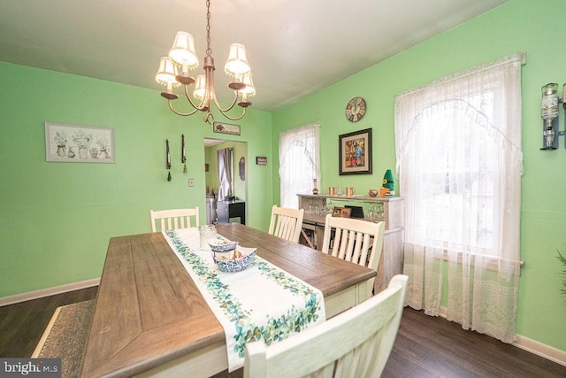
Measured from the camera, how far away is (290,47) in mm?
2176

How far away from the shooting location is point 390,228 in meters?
2.16

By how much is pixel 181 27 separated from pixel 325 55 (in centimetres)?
136

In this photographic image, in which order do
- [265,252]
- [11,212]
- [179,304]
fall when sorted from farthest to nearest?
[11,212], [265,252], [179,304]

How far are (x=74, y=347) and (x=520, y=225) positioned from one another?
277cm

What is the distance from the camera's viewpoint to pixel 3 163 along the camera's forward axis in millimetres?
2375

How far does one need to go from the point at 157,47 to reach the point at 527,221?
3.39 meters

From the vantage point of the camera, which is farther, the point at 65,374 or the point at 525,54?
the point at 525,54

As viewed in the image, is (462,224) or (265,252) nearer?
(265,252)

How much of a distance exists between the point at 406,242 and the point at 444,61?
5.50ft

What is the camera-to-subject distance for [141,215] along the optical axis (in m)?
3.06

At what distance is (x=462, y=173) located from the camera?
72.1 inches

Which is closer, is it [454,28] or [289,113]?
[454,28]

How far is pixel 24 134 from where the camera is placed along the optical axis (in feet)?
8.05

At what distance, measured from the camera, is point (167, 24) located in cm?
182

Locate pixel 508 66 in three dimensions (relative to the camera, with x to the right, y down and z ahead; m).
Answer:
(1.62, -0.87, 1.60)

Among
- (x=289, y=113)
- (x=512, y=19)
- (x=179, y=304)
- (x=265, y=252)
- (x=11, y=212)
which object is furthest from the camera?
(x=289, y=113)

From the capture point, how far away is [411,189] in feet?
7.12

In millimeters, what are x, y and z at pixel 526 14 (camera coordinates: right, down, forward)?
(1707, -1220, 1562)

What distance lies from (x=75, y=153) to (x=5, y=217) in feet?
3.01

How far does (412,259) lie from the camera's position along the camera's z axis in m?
2.17

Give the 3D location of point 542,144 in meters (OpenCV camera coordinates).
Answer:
(1.75, -0.30, 1.50)

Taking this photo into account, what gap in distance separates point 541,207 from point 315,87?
2598 millimetres
